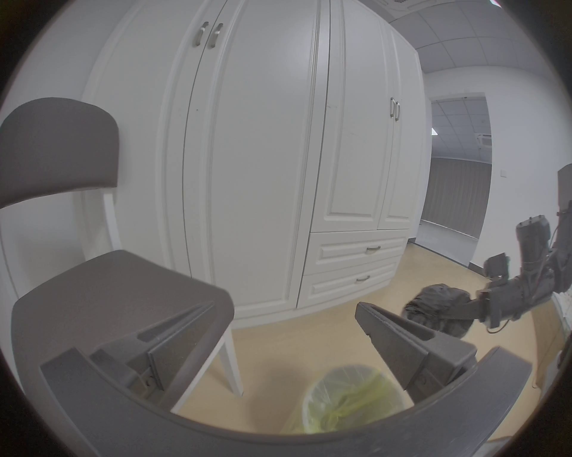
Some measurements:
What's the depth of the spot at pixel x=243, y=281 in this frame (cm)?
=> About 51.1 cm.
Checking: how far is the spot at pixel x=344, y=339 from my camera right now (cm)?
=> Roughly 57.6 cm from the viewpoint.
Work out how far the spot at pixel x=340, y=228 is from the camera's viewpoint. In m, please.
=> I'd say 0.595 m.
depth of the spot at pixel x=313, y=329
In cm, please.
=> The spot at pixel x=313, y=329 sits about 62.9 cm away.
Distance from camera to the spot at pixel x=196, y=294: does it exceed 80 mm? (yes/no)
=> Yes
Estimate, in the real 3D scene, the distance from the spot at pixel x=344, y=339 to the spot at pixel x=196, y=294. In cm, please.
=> The distance is about 67.8 cm.
